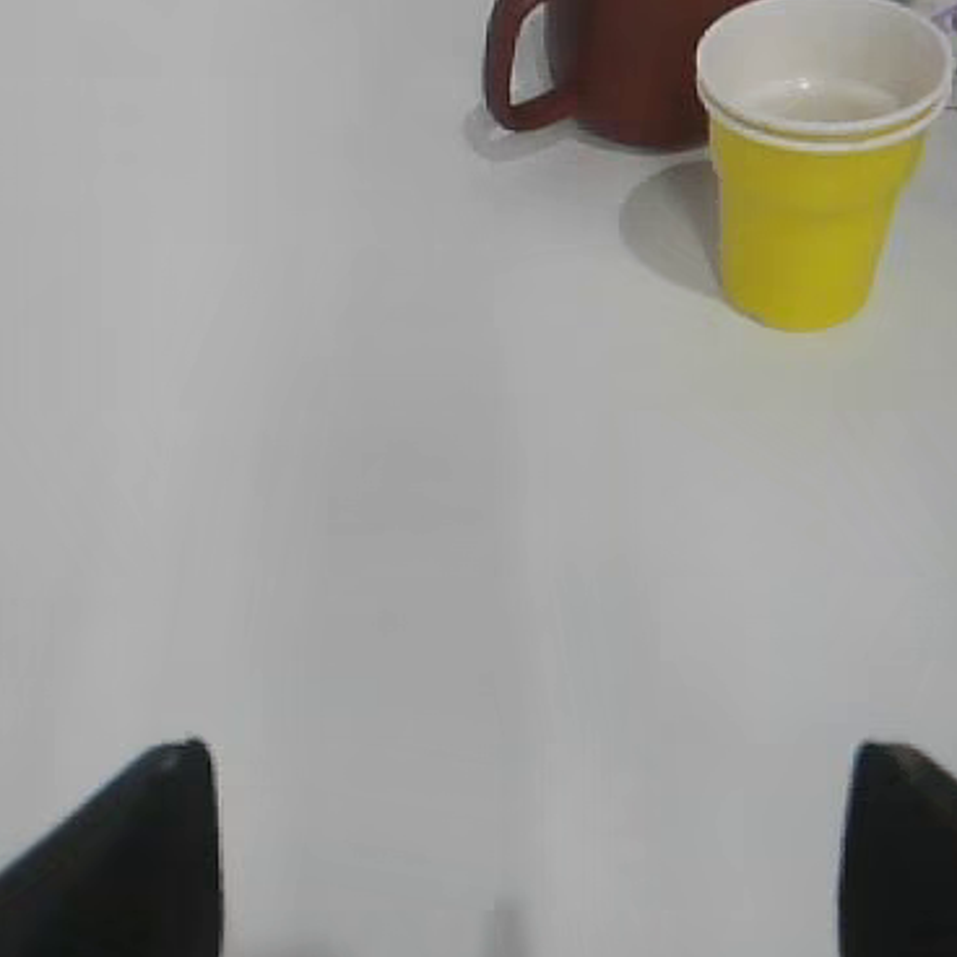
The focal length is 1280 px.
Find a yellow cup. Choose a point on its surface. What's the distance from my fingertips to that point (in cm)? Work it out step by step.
Where the fingertips would meet: at (523, 870), depth ≈ 12.0 cm
Yellow cup: at (825, 87), depth ≈ 40.2 cm
Forward = object depth - fingertip depth = 40.2 - 12.0 = 28.2 cm
Right of the fingertips ≈ 10.1 cm
Down from the fingertips ≈ -16.2 cm
Distance = √(forward² + right² + down²) = √(28.2² + 10.1² + (-16.2)²) = 34.1 cm
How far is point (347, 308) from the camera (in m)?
0.441
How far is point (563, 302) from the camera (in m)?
0.433
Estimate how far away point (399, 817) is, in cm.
31.2
